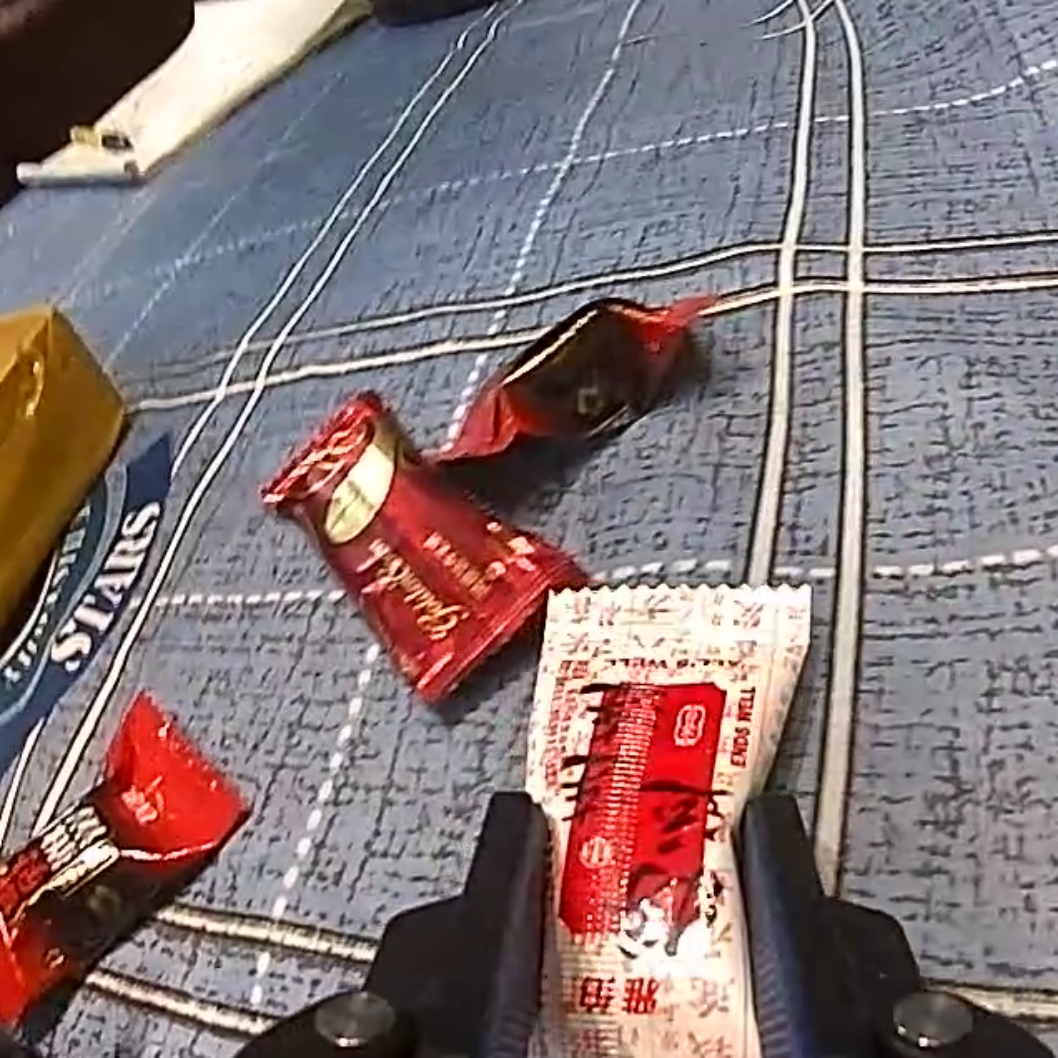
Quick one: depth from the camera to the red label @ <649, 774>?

12.7 cm

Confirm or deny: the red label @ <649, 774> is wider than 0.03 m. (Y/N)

N

